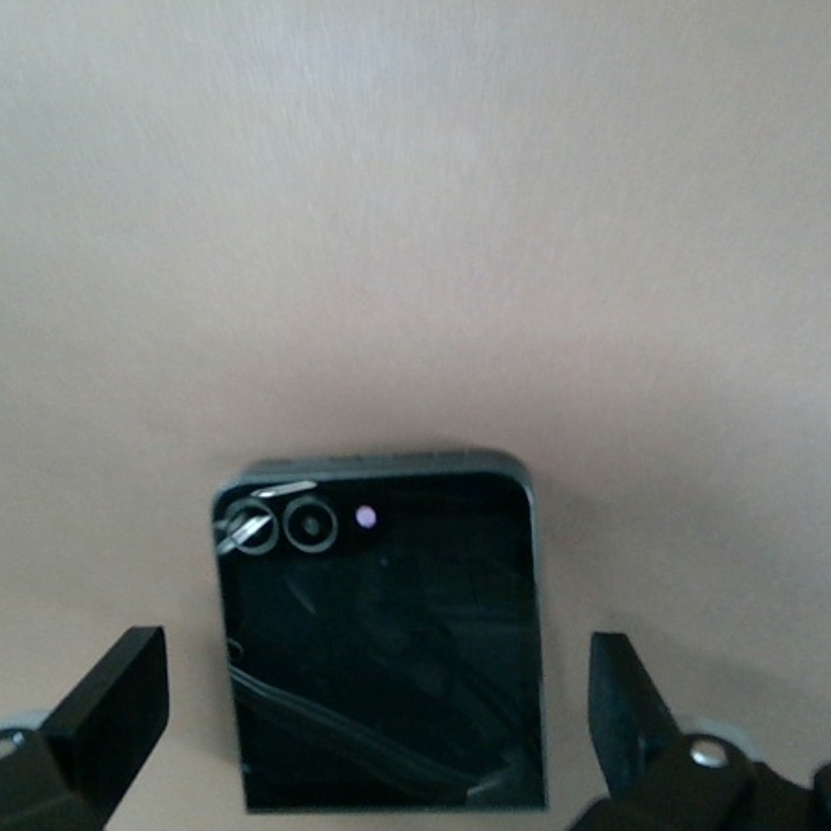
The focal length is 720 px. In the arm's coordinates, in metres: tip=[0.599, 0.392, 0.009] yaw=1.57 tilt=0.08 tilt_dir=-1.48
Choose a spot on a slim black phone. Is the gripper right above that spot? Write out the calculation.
Slim black phone: pixel (380, 593)
Spot straight below the gripper: (384, 649)
Gap right in the picture ≈ 0.000 m
Gap up in the picture ≈ 0.014 m
Picture right, in the arm's axes = (cos(yaw), sin(yaw)) = (cos(1.57), sin(1.57)) = (0.001, 1.000)
Picture up, in the arm's axes = (-sin(yaw), cos(yaw)) = (-1.000, 0.001)
Move = gap right * picture right + gap up * picture up = 0.000 * (0.001, 1.000) + 0.014 * (-1.000, 0.001) = (-0.014, 0.000) m
Target = tip + move = (0.599, 0.392) + (-0.014, 0.000) = (0.585, 0.392) m
Length of the move = sqrt((-0.014)^2 + 0.000^2) = 0.014 m
Lined up (within 0.02 m)? 0.014 < 0.02, so yes
